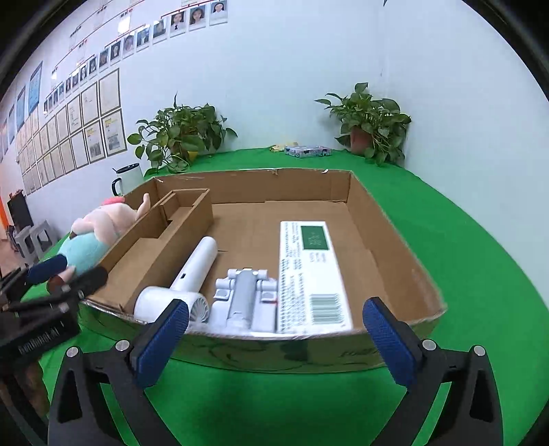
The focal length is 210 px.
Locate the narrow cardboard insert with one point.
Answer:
(161,233)

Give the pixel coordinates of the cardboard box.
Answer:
(395, 240)

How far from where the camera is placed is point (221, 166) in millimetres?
807

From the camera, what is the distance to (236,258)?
295 mm

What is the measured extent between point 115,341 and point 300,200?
0.409 metres

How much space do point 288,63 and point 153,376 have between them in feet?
4.160

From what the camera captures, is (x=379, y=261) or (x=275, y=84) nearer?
(x=379, y=261)

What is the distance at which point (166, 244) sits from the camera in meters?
0.223

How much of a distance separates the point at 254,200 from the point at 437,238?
39.4 centimetres

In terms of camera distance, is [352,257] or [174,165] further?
[174,165]

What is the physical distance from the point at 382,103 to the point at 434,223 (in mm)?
728

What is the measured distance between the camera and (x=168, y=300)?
0.529 feet

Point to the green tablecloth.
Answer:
[480,274]

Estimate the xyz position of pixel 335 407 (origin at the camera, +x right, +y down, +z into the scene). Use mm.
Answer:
(51, 144, 130)

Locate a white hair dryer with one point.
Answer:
(185, 278)

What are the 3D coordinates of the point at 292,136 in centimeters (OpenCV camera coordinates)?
(9.7, -56.9, 107.9)

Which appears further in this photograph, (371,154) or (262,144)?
(262,144)

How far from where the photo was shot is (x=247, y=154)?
0.985m

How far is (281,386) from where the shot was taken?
0.152 m

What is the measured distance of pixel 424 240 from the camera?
32.5 cm

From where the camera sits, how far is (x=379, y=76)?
2.665 feet
